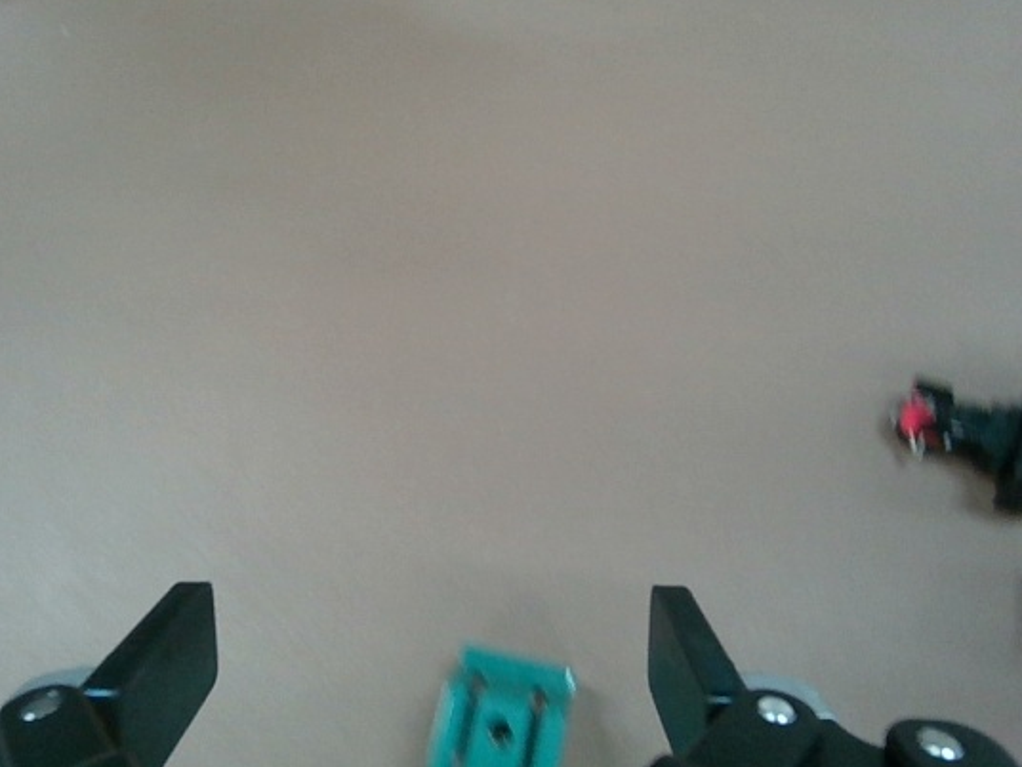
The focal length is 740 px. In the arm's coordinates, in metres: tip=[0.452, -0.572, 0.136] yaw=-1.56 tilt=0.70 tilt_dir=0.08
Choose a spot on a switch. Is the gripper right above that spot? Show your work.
Switch: at (500, 739)
Going straight down, the gripper lands at: (468, 705)
Error right in the image: about 0.010 m
Error up in the image: about -0.010 m
Image right, in the arm's axes = (cos(yaw), sin(yaw)) = (cos(-1.56), sin(-1.56)) = (0.011, -1.000)
Image up, in the arm's axes = (-sin(yaw), cos(yaw)) = (1.000, 0.011)
Move = error right * image right + error up * image up = 0.010 * (0.011, -1.000) + (-0.010) * (1.000, 0.011) = (-0.010, -0.010) m
New position = tip + move = (0.452, -0.572) + (-0.010, -0.010) = (0.442, -0.582) m
Distance to move = sqrt((-0.010)^2 + (-0.010)^2) = 0.014 m
Lined up (within 0.02 m)? 0.014 < 0.02, so yes
